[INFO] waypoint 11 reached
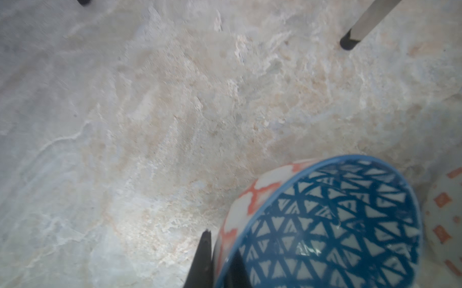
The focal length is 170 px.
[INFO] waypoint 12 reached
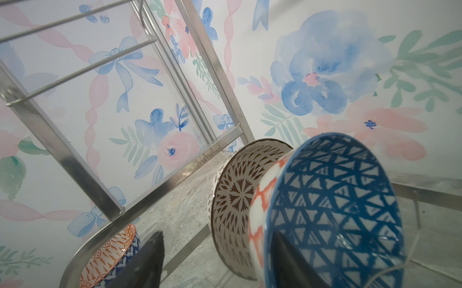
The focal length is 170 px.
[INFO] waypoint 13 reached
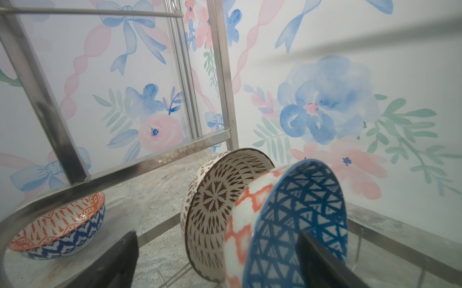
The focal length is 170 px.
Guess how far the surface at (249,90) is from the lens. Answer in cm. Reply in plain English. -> The surface at (249,90) appears at a camera distance of 40.6 centimeters.
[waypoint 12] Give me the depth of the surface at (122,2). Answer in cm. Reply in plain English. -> The surface at (122,2) lies at roughly 45.5 centimeters from the camera.
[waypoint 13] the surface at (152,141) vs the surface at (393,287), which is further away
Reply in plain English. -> Out of the surface at (152,141) and the surface at (393,287), the one further from the camera is the surface at (152,141).
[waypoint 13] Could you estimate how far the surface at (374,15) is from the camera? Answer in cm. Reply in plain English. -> The distance from the camera to the surface at (374,15) is 23.2 centimeters.
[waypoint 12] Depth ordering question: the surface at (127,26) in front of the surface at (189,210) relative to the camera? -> No
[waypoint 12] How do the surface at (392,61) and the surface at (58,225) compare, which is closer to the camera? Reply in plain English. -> Out of the surface at (392,61) and the surface at (58,225), closest to the camera is the surface at (392,61).
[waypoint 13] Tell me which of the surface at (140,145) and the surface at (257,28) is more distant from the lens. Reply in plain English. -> Depth comparison of the surface at (140,145) and the surface at (257,28): the farther is the surface at (140,145).
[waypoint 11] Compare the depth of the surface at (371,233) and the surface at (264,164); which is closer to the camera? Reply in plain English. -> Between the surface at (371,233) and the surface at (264,164), the lens is nearest to the surface at (371,233).
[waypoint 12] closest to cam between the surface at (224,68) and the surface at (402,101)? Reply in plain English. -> Out of the surface at (224,68) and the surface at (402,101), closest to the camera is the surface at (402,101).
